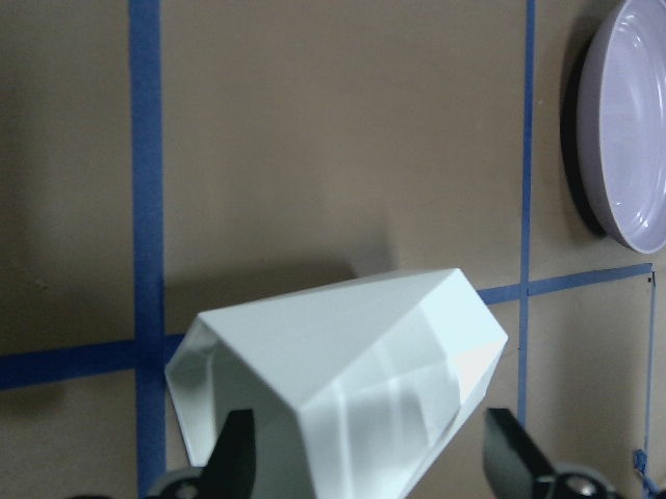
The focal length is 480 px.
closer: point (594,290) or point (86,163): point (86,163)
closer: point (94,410) or point (444,75): point (94,410)
closer: point (369,252) or point (649,304): point (369,252)
depth reading for point (553,173): 328 mm
real distance point (553,173) to point (94,410): 303 mm
point (649,304) distance from point (594,290): 129 mm
